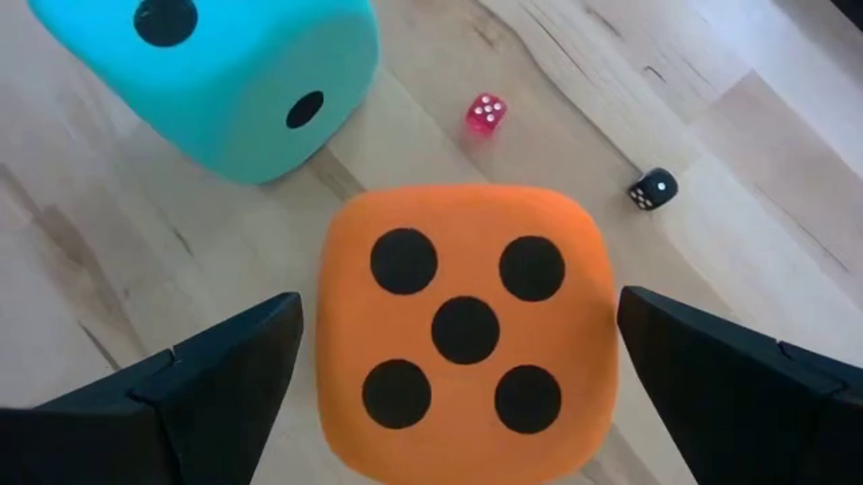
Input: Would the tiny red die located at (486, 113) need a longer hook than the orange-red die located at (464, 330) to pull it in to the camera?
[A] yes
[B] no
Output: A
Input: To make the orange-red die located at (464, 330) as far from the camera as the tiny red die located at (486, 113), which way would the orange-red die located at (464, 330) need to move, toward the camera or away from the camera?
[A] away from the camera
[B] toward the camera
Output: A
